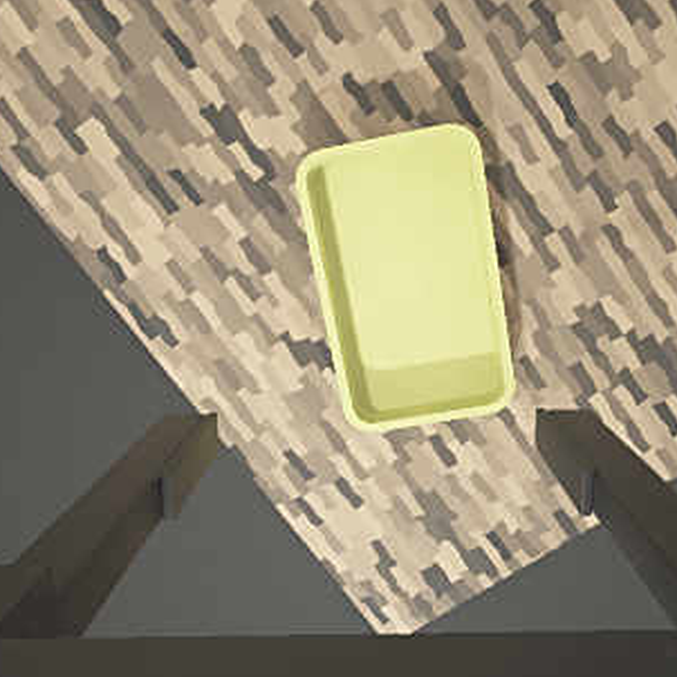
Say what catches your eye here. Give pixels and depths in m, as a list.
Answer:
- tray (409,276): 0.456 m

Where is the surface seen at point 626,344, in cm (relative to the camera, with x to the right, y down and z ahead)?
(23.8, 0.5, 45.0)

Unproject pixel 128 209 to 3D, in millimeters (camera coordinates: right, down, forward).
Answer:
(-169, -105, 473)

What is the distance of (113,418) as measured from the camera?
1.271 m

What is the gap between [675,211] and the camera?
42.4 centimetres

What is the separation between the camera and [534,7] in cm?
40.5

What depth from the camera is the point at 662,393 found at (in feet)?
1.496

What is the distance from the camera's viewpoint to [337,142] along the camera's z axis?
442mm

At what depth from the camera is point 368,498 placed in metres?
0.507

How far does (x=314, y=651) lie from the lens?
5.2 cm

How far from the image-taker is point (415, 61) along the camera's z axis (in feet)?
1.387
